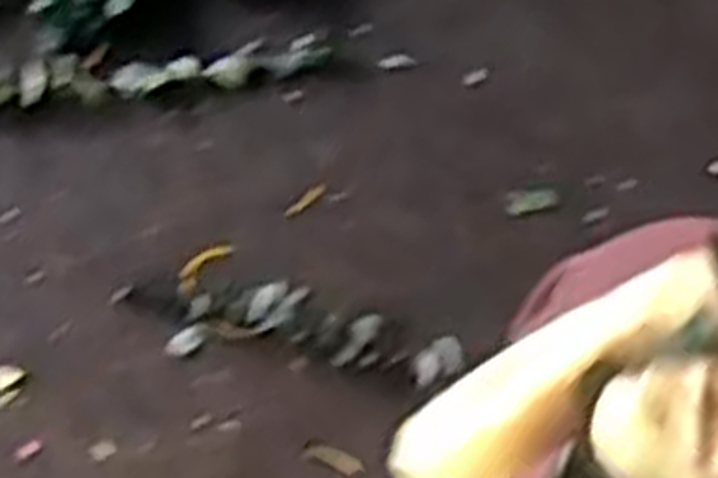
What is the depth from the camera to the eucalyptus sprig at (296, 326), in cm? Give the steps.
Opposite edges: (111, 298), (464, 353)
Physical span parallel to the image plane ≈ 23.9 cm
Span in the image = √((464 − 111)² + (353 − 298)²) = 357 px
Focal length ≈ 1360 px
Distance = focal length × physical span / span in the image = 1360 × 23.9 / 357 = 91.0 cm
